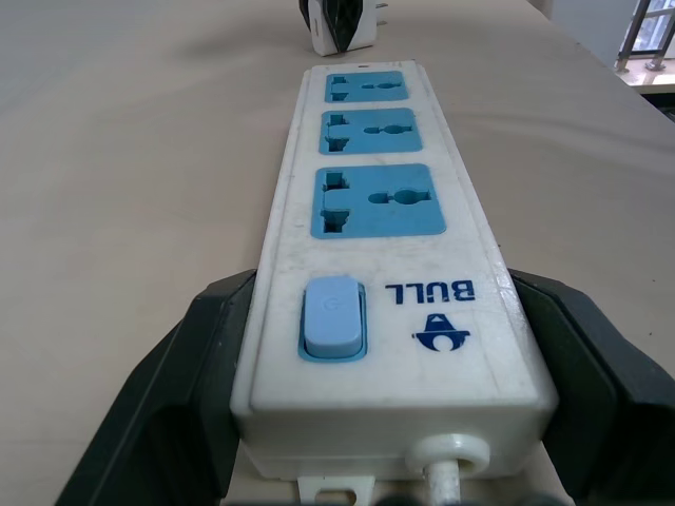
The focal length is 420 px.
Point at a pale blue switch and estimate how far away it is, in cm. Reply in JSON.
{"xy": [333, 327], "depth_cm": 7.5}
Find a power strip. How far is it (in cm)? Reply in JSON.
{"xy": [390, 364], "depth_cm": 7.3}
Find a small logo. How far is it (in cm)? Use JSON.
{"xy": [437, 326], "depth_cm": 7.8}
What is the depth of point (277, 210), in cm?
11.2
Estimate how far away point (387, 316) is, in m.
0.080
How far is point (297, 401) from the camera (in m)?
0.069
